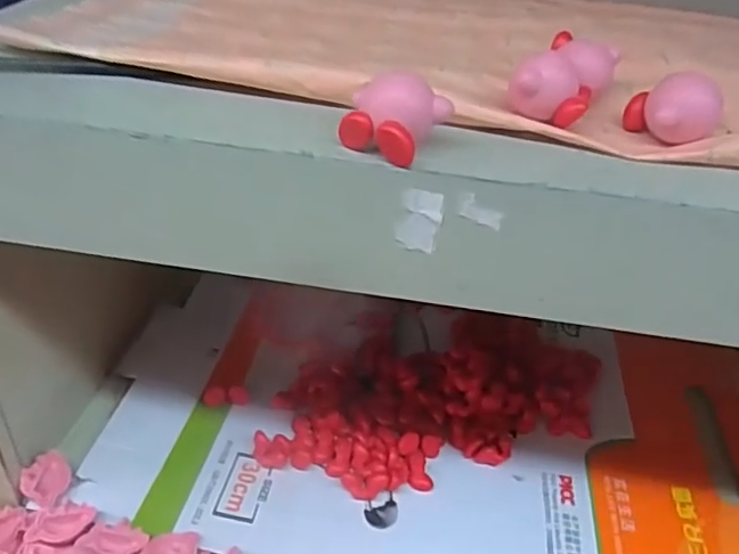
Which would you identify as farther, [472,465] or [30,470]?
[472,465]

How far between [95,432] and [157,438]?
43 millimetres

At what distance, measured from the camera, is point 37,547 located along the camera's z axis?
0.36m

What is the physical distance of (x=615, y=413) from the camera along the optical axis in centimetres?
50.1

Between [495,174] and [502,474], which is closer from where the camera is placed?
[495,174]

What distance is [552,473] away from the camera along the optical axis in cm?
45.5

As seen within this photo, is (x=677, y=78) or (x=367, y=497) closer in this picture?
(x=677, y=78)

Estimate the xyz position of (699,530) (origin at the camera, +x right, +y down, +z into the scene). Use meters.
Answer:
(0.216, 0.166, 0.422)

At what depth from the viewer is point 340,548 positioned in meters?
0.40

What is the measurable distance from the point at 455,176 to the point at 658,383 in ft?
1.25

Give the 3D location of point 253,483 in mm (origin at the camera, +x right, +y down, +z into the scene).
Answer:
(-77, 137, 427)

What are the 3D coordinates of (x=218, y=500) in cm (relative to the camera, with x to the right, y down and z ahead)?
(-9.7, 14.4, 41.3)

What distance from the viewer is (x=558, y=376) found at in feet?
1.67

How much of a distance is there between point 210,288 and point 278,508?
22.2 cm

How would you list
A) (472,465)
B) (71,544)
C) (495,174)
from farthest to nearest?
(472,465), (71,544), (495,174)

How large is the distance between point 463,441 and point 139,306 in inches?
10.97

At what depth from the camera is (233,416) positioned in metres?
0.47

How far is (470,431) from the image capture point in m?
0.47

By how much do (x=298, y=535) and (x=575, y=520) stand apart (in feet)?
0.60

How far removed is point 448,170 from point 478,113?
0.128 feet

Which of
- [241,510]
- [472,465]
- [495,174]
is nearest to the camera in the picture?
[495,174]

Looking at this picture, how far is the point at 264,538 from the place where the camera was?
0.40m

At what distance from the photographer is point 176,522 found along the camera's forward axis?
0.40 metres
